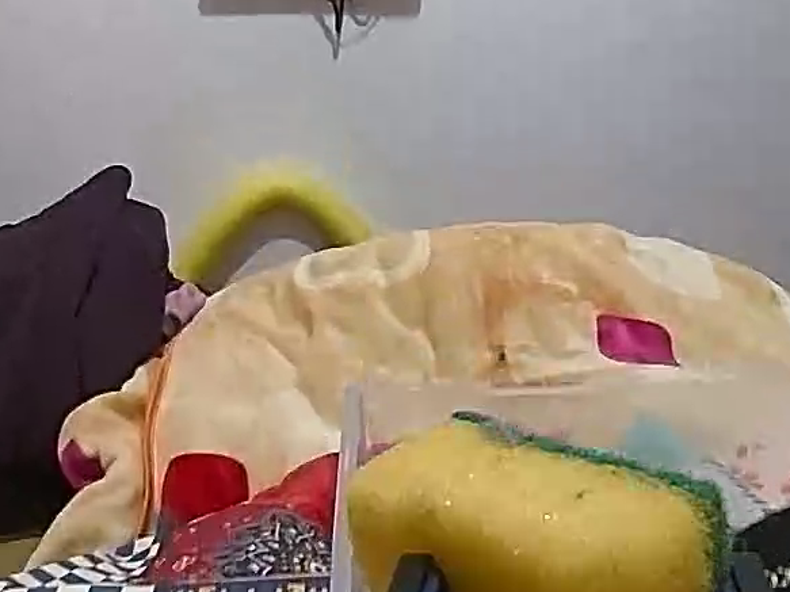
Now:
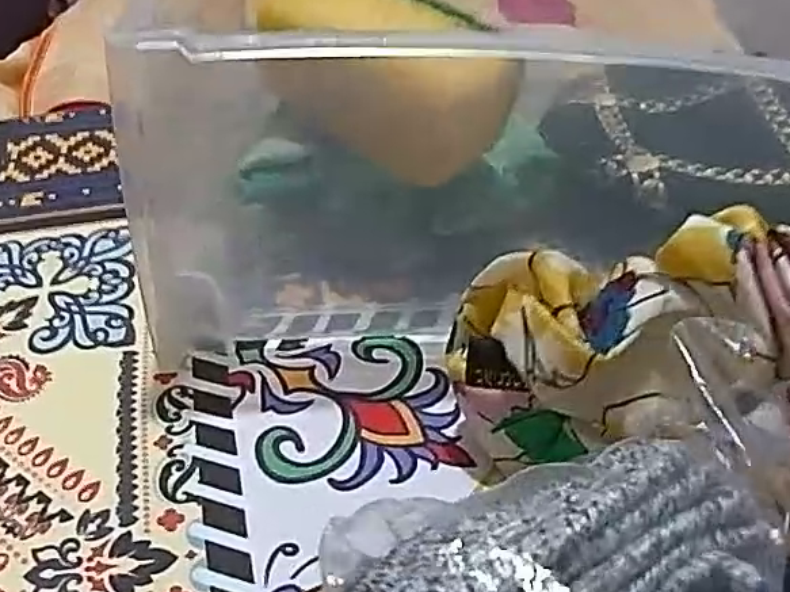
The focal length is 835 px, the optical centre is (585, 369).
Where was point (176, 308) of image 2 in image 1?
out of view
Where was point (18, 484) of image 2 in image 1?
out of view
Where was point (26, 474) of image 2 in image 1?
out of view
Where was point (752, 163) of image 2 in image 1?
out of view
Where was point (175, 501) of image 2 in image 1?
out of view
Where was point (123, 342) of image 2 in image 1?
out of view
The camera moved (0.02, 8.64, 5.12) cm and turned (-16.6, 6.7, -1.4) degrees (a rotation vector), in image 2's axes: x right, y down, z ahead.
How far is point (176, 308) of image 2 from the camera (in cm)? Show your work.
Same point in image 1: out of view, so can't triangulate
Depth by eye ≈ 16.2 cm
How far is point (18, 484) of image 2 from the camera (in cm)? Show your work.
Same point in image 1: out of view, so can't triangulate
Depth by eye ≈ 13.9 cm
